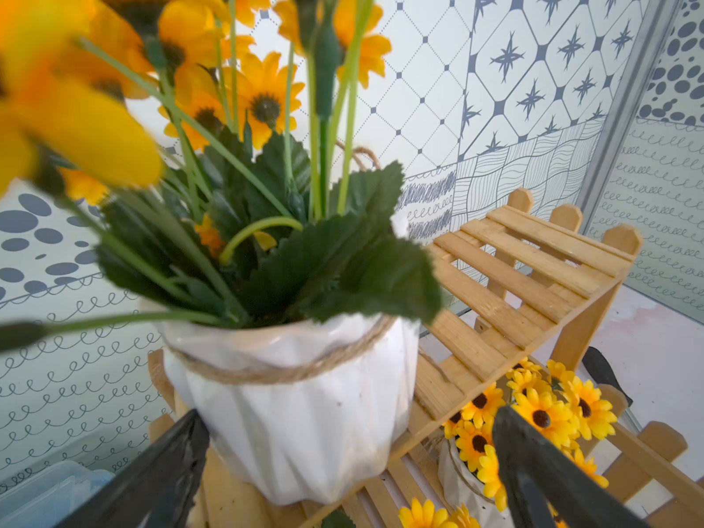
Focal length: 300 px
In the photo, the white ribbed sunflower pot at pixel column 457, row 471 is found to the right of the gripper.
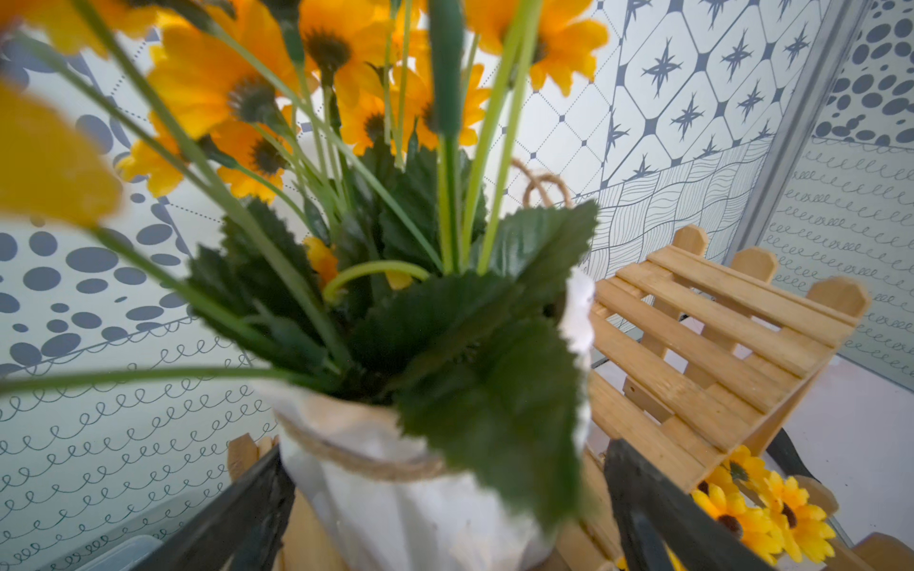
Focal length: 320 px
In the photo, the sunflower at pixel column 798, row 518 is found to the right of the gripper.
